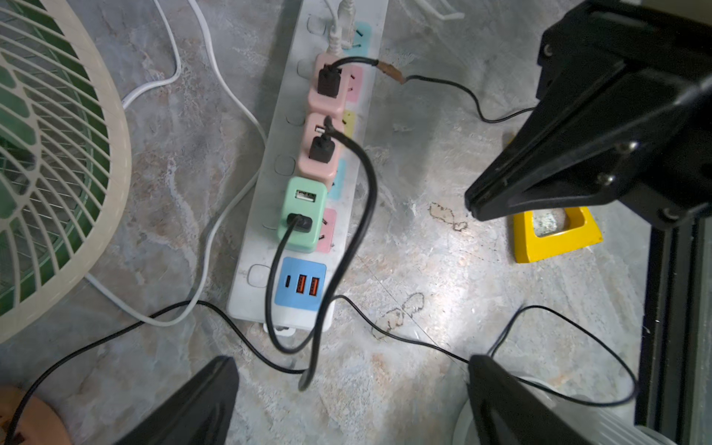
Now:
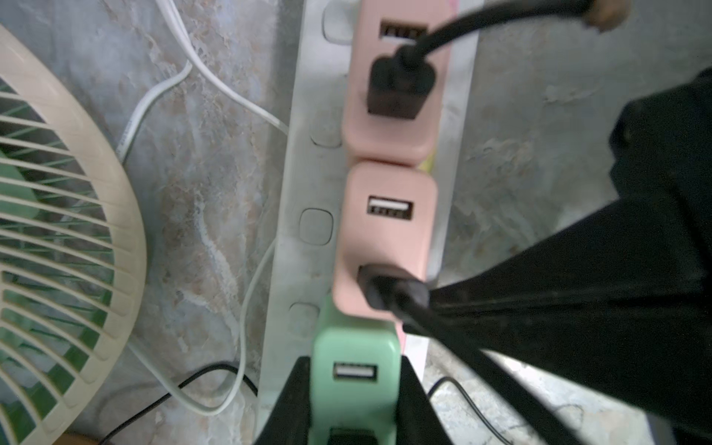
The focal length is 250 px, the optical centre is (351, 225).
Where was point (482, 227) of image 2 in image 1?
[365, 192]
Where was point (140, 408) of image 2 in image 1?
[81, 344]
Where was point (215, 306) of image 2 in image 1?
[176, 244]
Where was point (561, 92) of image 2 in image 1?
[399, 127]
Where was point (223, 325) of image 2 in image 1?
[182, 259]
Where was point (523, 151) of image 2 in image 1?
[384, 152]
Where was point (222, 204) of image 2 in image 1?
[192, 168]
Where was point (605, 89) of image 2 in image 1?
[418, 128]
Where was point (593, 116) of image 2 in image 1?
[414, 140]
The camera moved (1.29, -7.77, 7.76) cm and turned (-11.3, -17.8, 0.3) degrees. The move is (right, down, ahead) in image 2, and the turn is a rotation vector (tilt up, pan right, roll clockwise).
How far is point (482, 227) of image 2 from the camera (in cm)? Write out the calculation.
Match in image 1: (365, 192)
Lens distortion: small
Without the rotation = (365, 192) rotated by (11.3, 17.8, -0.3) degrees = (450, 135)
Shift in y = 135 − 227 = -92 px
Pixels from centre = 135 − 225 = -90 px
Depth = (focal length × move down − pixels from centre × move ahead) / shift = (250 × (-7.77) − (-90) × 7.76) / (-92) = (-1942.5 − (-698.4)) / (-92) = -1244.1 / (-92) = 13.5 cm
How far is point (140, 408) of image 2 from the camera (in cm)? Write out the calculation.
Match in image 1: (81, 344)
Lens distortion: small, but non-square pixels can throw off triangulation
Estimated depth ≈ 17.1 cm
